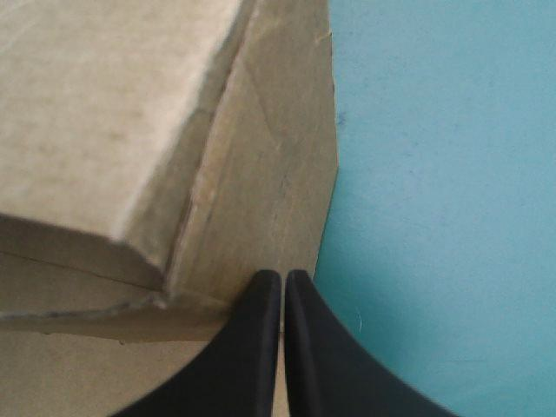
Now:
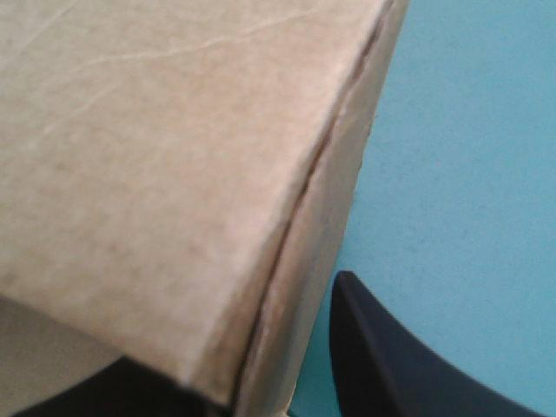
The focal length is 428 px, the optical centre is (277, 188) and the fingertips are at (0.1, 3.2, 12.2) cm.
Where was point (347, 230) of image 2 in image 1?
[341, 151]
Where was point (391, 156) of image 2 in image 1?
[372, 71]
